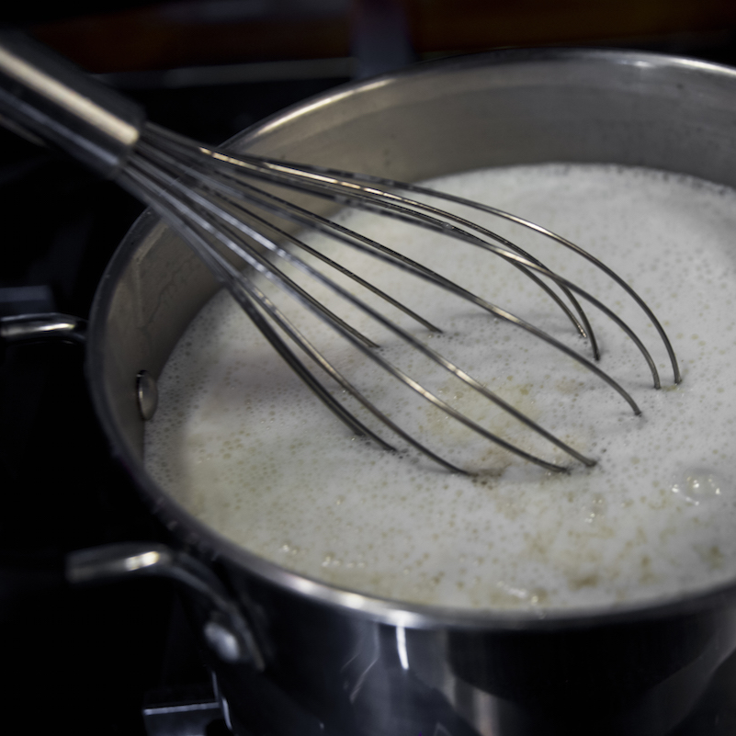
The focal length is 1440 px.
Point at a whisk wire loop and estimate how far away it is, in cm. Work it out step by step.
Position in the image: (420, 271)
Endpoints: (188, 175), (658, 377)
Apparent span = √((658 − 188)² + (377 − 175)²) = 512 px
Physical span ≈ 15.2 cm
Depth = focal length × physical span / apparent span = 1440 × 15.2 / 512 = 42.8 cm
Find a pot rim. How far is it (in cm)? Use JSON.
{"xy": [563, 616], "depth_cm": 34.0}
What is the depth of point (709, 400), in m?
0.468
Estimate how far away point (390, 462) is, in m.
0.452
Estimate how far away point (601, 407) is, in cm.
46.5
